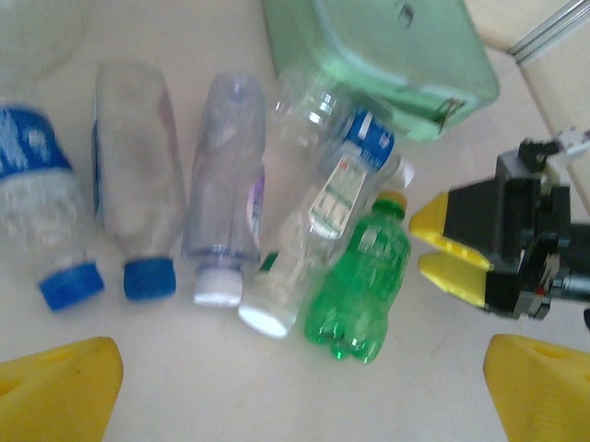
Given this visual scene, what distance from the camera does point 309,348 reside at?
294 mm

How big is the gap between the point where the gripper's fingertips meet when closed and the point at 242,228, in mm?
159

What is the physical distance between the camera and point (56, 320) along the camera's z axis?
22.1cm

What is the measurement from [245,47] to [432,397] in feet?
1.295

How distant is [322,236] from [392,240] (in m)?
0.064

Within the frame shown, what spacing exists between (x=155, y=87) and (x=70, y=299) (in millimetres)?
150

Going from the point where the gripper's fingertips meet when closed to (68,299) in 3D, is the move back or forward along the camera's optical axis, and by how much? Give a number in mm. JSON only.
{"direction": "forward", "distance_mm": 105}

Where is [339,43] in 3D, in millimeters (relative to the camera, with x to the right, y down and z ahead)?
(38, -153, 312)

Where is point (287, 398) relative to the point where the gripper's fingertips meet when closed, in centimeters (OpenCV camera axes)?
(-0.8, 9.9, 17.8)

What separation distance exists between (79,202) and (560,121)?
85.0 cm

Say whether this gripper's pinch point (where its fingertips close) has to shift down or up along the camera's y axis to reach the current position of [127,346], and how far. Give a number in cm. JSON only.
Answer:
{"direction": "down", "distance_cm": 4.7}

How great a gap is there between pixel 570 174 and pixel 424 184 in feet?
1.358

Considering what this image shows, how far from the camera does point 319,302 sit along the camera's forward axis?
0.894ft

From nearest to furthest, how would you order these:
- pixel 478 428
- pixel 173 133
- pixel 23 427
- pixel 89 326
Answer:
pixel 23 427, pixel 89 326, pixel 173 133, pixel 478 428

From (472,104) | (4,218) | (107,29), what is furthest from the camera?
(472,104)

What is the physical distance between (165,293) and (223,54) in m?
0.254

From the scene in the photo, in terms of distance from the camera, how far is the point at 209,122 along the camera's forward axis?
281mm

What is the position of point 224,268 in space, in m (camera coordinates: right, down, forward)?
(-0.047, 0.032, 0.241)

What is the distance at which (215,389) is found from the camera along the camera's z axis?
25.0 centimetres

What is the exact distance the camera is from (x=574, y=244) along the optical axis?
0.235 meters

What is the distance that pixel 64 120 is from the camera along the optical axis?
0.871 feet

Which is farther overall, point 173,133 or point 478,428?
point 478,428

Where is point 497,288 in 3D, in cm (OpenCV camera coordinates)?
(16.7, 5.6, 29.8)

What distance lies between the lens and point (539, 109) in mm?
726

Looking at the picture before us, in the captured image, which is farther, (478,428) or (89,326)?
(478,428)

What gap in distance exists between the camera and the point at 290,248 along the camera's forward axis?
0.872 feet

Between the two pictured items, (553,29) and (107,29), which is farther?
(553,29)
